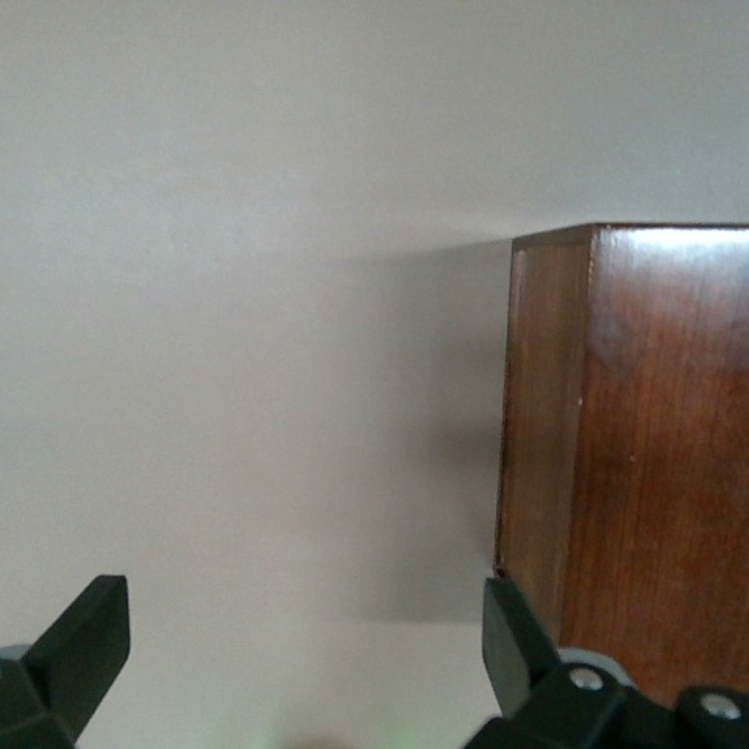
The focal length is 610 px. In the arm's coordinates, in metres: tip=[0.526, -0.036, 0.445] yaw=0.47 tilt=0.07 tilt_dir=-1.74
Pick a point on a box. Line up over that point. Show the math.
Box: pixel (682, 468)
Going straight down, the gripper lands at: (351, 378)
Gap right in the picture: about 0.225 m
Gap up in the picture: about -0.034 m
Picture right, in the arm's axes = (cos(yaw), sin(yaw)) = (cos(0.47), sin(0.47)) = (0.892, 0.453)
Picture up, in the arm's axes = (-sin(yaw), cos(yaw)) = (-0.453, 0.892)
Move = gap right * picture right + gap up * picture up = 0.225 * (0.892, 0.453) + (-0.034) * (-0.453, 0.892) = (0.216, 0.072) m
Goal = tip + move = (0.526, -0.036) + (0.216, 0.072) = (0.742, 0.036) m
Distance to move = sqrt(0.216^2 + 0.072^2) = 0.228 m
Lined up before moving (within 0.02 m)? 0.228 >= 0.02, so no
